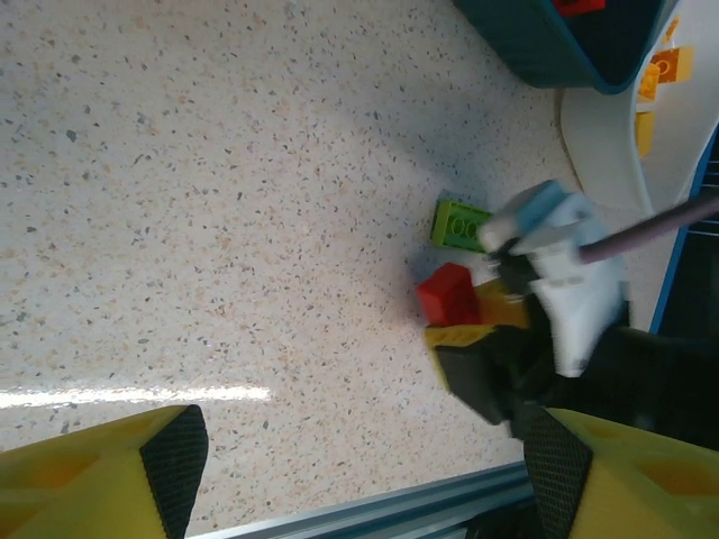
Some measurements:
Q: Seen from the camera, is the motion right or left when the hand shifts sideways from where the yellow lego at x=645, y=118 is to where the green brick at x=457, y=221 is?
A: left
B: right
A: A
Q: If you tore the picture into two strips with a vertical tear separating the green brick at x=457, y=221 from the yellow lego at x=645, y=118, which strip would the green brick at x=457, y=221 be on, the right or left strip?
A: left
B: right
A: A
